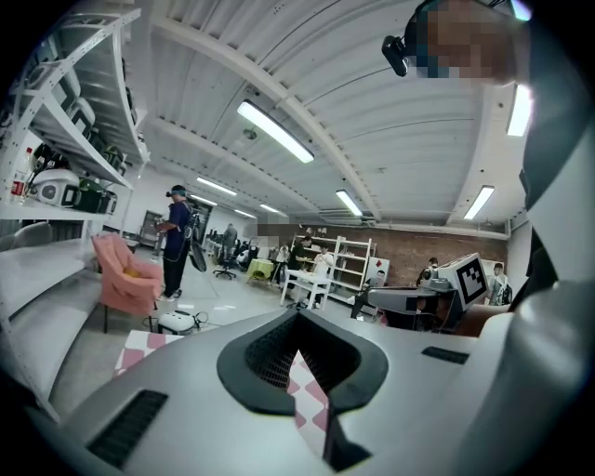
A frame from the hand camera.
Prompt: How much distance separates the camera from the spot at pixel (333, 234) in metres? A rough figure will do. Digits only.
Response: 4.8

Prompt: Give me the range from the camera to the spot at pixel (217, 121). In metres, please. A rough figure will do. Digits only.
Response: 1.8

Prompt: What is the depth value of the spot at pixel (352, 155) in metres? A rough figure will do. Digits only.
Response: 2.0

